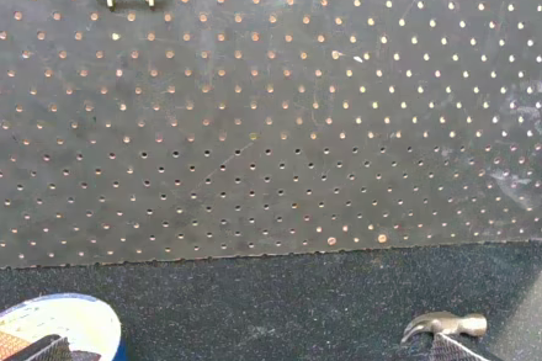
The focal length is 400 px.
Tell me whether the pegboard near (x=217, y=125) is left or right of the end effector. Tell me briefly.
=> Confirmed: left.
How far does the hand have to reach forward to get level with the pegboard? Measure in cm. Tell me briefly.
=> 25.2 cm ahead.
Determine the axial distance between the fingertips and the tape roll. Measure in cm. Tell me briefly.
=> Something like 12.9 cm.
